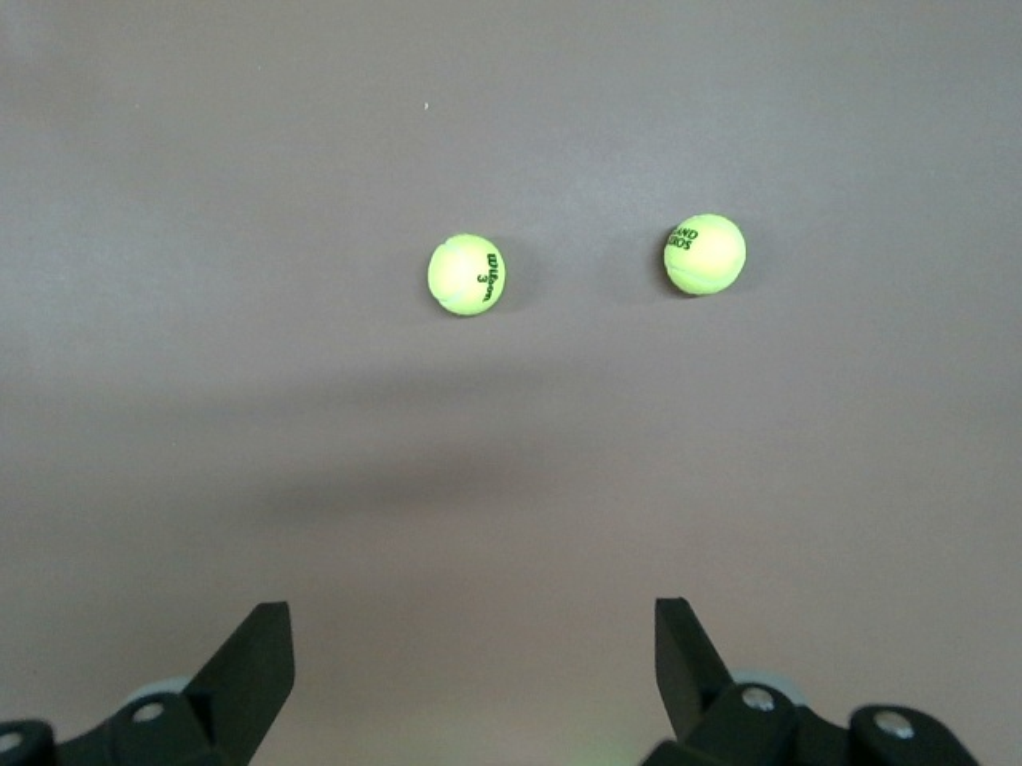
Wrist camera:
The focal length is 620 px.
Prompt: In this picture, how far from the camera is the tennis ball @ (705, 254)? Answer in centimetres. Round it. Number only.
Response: 51

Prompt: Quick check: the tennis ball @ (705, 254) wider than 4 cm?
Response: Yes

